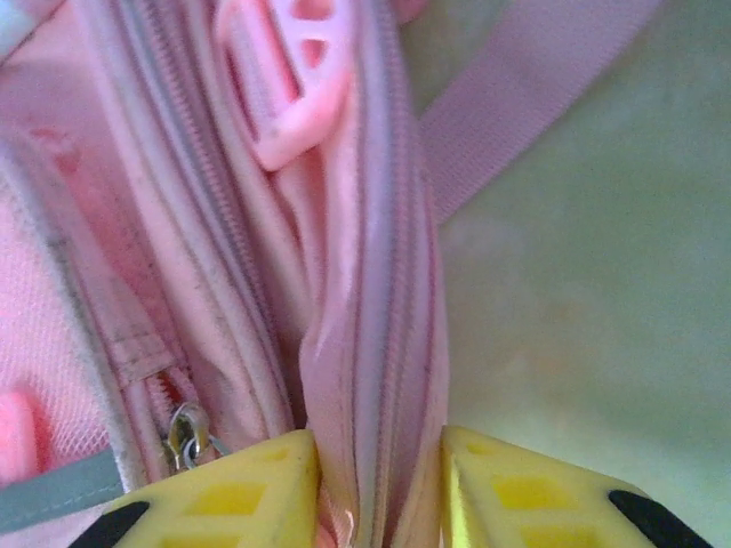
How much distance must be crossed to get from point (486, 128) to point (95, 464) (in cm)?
12.6

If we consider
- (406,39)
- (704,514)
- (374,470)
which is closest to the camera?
(374,470)

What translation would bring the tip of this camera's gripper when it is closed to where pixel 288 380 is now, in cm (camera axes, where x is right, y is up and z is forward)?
(-2.0, 1.2, 0.9)

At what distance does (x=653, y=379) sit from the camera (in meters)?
0.098

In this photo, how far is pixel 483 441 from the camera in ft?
0.268

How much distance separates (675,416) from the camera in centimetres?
9.7

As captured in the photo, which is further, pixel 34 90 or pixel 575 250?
pixel 34 90

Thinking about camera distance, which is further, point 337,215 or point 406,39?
point 406,39

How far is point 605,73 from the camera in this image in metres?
0.100

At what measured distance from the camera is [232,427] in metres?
0.099

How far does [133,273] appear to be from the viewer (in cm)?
10.8

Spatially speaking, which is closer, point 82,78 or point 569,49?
point 569,49

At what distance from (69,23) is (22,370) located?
3.81 inches

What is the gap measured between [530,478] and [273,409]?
0.053 metres

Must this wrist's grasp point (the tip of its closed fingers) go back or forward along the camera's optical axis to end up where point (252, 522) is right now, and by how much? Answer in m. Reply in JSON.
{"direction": "back", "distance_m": 0.034}

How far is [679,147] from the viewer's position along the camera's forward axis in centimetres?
9.5

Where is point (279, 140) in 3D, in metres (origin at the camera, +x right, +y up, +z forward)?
(-0.019, 0.028, 0.093)

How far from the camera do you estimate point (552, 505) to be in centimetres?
6.2

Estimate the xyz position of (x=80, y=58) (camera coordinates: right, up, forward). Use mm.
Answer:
(-80, 60, 121)

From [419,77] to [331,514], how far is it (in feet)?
0.331

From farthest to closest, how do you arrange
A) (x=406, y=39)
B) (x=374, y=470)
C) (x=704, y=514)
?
(x=406, y=39) → (x=704, y=514) → (x=374, y=470)

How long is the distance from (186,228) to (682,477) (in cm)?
12.1

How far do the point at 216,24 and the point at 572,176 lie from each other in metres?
0.088

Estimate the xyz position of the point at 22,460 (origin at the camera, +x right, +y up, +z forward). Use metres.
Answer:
(-0.092, -0.050, 0.117)

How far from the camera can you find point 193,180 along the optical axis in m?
0.097

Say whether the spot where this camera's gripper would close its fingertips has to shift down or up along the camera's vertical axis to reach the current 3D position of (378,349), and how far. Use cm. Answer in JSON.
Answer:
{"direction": "up", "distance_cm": 2.4}

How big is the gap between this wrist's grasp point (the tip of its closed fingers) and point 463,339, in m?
0.036
